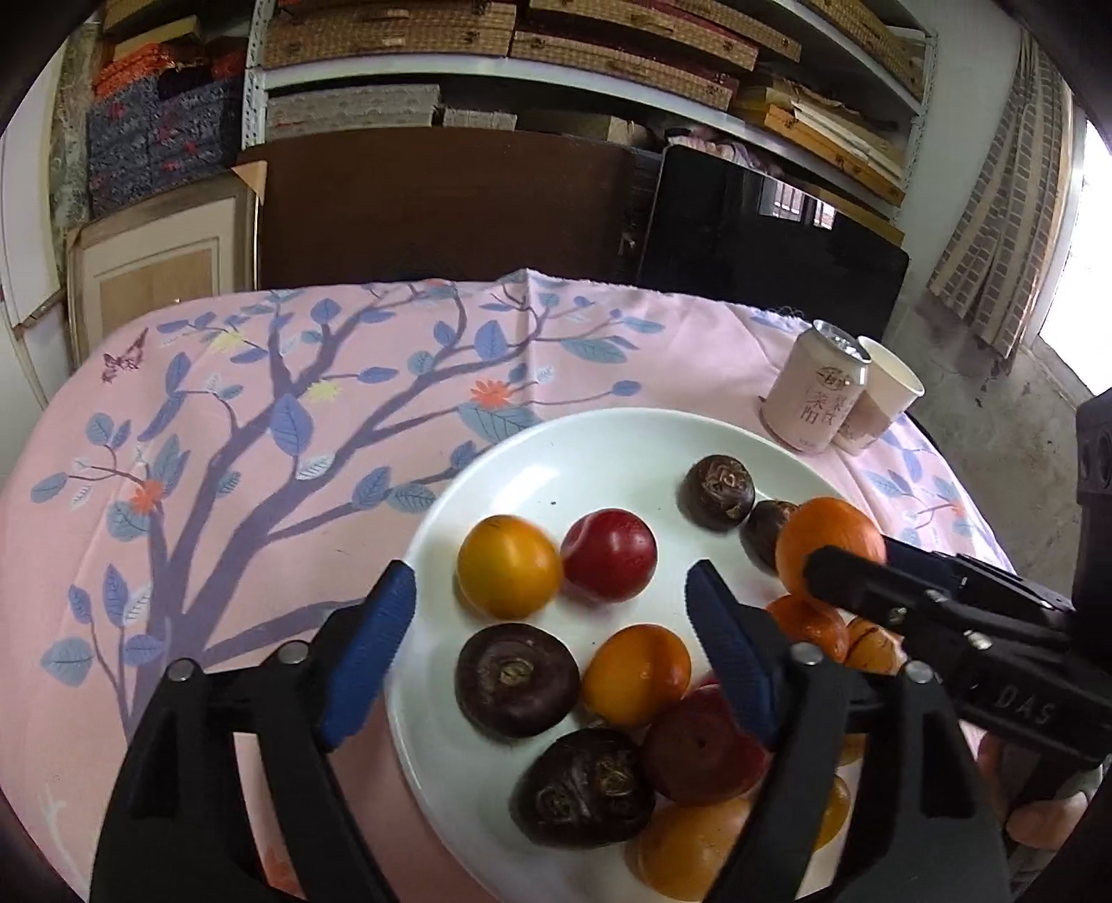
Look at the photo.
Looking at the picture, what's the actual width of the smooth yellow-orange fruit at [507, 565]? 1.5 inches
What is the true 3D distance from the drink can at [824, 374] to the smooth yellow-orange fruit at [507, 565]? 10.0 inches
